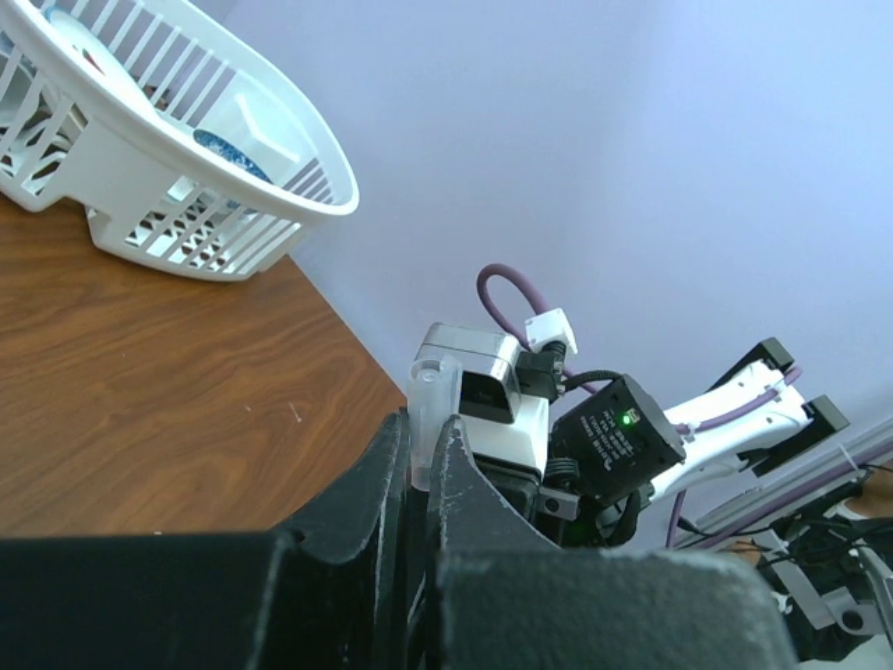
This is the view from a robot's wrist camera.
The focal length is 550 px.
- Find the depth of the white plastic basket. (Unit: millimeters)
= 470
